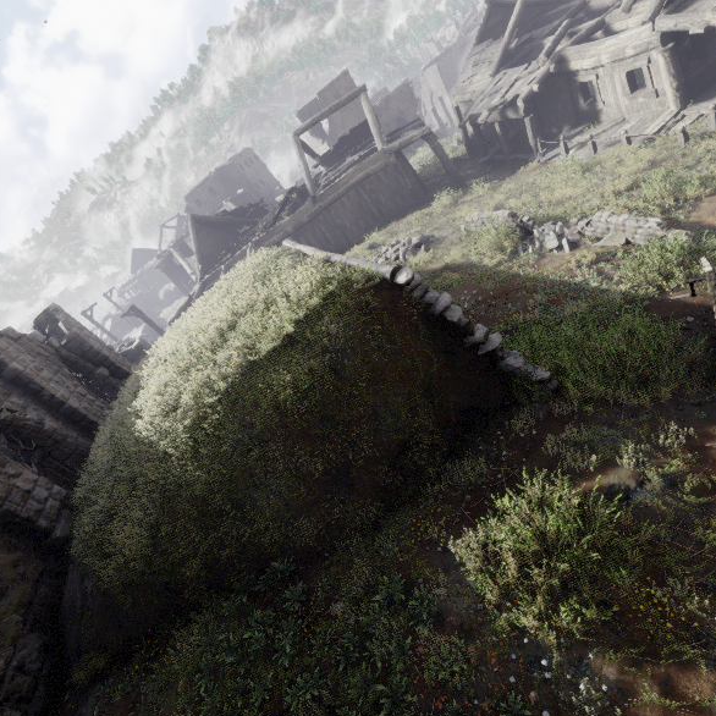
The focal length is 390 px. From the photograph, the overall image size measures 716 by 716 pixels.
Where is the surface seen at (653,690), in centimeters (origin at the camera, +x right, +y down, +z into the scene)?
(247, 278, 330)

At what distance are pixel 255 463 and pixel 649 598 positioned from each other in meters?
4.84

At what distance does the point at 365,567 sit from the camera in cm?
528

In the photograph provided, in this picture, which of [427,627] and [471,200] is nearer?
[427,627]

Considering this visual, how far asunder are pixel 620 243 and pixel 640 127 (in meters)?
9.73

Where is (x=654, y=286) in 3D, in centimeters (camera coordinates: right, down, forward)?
(573, -139, 745)

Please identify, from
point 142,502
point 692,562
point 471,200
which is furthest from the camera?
point 471,200

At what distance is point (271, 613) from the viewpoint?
16.7 feet

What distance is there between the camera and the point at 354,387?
5.87 metres

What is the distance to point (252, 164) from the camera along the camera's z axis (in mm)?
51010

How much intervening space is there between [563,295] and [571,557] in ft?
20.4

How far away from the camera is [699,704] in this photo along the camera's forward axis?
3.13 metres

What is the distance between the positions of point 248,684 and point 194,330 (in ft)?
19.4

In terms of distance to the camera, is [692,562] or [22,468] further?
[22,468]

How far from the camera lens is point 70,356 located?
14478 mm

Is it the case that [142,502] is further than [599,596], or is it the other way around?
[142,502]

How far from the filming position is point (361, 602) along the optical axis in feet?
16.3

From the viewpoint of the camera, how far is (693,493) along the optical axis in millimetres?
4329

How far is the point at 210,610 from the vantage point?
217 inches

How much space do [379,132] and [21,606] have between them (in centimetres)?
2236

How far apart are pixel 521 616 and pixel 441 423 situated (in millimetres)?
2725

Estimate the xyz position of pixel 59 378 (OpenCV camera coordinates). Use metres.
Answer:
(-9.06, 0.60, 12.00)

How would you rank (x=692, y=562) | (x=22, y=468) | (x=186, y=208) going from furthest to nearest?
1. (x=186, y=208)
2. (x=22, y=468)
3. (x=692, y=562)
